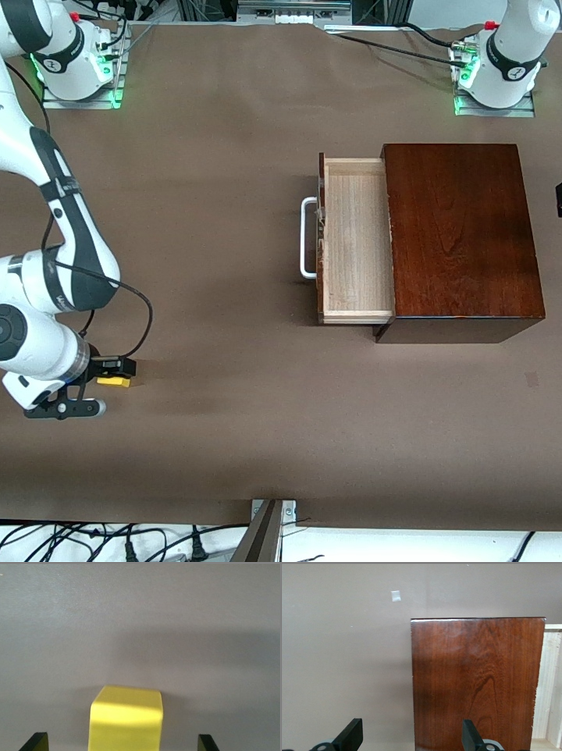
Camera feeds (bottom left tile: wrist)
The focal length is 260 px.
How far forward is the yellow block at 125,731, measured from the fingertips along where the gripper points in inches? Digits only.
0.2
